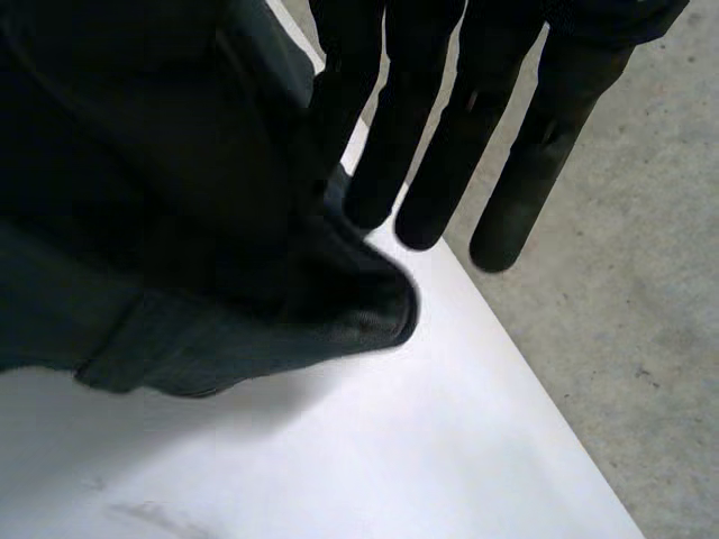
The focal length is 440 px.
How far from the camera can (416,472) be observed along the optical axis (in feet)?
0.741

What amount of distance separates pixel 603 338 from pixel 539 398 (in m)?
0.108

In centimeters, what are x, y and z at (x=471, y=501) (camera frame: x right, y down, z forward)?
(6.6, 13.4, 25.0)

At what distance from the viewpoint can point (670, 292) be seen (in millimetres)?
495

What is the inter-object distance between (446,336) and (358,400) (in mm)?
171

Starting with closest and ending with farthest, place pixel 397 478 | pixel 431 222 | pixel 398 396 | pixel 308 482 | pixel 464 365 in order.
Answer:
1. pixel 431 222
2. pixel 308 482
3. pixel 397 478
4. pixel 398 396
5. pixel 464 365

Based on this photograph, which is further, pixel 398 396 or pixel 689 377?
pixel 689 377

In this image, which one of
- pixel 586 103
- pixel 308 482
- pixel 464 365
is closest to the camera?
pixel 586 103

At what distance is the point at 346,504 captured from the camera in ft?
0.580

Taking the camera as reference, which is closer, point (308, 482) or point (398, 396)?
point (308, 482)

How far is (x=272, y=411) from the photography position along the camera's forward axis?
6.90 inches

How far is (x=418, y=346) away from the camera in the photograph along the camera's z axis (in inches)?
12.45

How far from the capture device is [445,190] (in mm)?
135

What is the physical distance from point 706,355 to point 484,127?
518 millimetres

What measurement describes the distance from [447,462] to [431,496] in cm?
3.5

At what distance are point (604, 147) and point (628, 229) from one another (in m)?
0.099

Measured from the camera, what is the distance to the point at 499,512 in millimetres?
268

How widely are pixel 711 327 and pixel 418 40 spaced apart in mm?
535

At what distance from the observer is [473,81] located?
0.125 meters

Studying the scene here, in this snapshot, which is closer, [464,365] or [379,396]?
[379,396]

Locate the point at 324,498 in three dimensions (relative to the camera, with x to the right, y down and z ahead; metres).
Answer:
(-0.012, 0.089, 0.169)

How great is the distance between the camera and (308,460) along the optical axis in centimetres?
17.4

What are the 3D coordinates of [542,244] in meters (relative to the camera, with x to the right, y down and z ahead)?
(0.232, -0.027, 0.549)
